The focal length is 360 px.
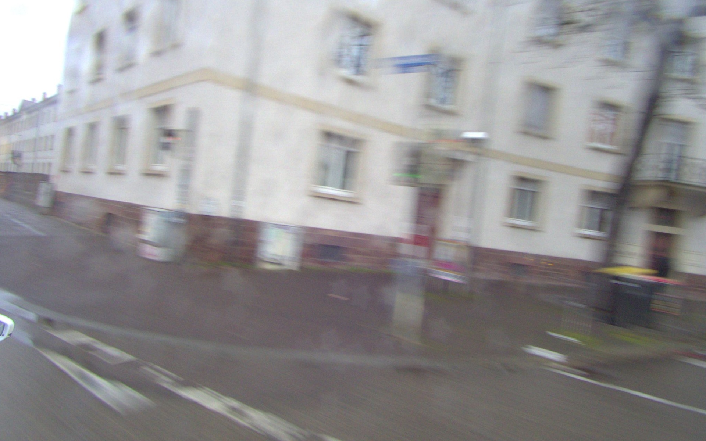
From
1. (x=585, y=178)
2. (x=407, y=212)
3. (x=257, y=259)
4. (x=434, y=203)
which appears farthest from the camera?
(x=585, y=178)

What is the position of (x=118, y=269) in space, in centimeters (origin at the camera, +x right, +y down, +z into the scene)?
(-455, 73, 698)

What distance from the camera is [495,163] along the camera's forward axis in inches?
460

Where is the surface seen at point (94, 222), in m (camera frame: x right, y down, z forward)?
(-8.41, -0.23, 11.72)

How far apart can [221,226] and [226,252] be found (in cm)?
60

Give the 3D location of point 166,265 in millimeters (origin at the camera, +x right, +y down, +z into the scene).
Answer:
(-3971, 707, 7674)

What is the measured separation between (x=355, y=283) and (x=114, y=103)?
30.4 ft

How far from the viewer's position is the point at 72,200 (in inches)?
523

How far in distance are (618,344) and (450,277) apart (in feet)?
10.5

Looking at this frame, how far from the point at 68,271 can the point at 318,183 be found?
5.62 meters

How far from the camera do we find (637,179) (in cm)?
852

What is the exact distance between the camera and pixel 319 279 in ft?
26.9

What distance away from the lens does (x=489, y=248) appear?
38.7ft

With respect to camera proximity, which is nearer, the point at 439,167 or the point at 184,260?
the point at 439,167

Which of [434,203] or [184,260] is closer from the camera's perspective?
[184,260]

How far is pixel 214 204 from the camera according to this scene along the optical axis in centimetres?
792

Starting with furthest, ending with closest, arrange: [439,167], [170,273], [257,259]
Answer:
[257,259], [170,273], [439,167]

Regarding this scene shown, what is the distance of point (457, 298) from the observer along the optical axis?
319 inches

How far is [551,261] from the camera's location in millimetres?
12569

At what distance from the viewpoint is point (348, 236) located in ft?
32.0

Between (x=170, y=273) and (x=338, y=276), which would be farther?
(x=338, y=276)

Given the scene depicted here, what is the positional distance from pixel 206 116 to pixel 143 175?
3.07 metres

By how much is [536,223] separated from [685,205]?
629 cm
